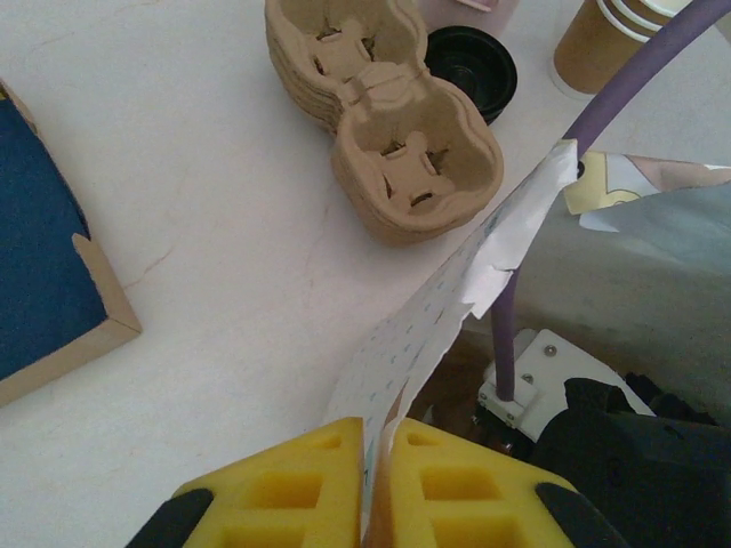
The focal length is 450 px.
### Is the point at [385, 419] less than 50 millimeters from the camera? (yes/no)
No.

### Distance, the point at [428, 218] to the point at [16, 316] (mm)?
About 279 millimeters.

### Would you say the point at [16, 316] is behind the point at [434, 65], depth-wise, from the camera's view? (yes/no)
No.

### The point at [66, 41] is how far from the camera (mm)?
About 369 millimeters.

### How far away from the viewer does the point at [428, 218] sit (mm)?
About 295 millimeters.

### Figure out whether the point at [448, 307] or the point at [674, 231] is nearer the camera.
The point at [448, 307].

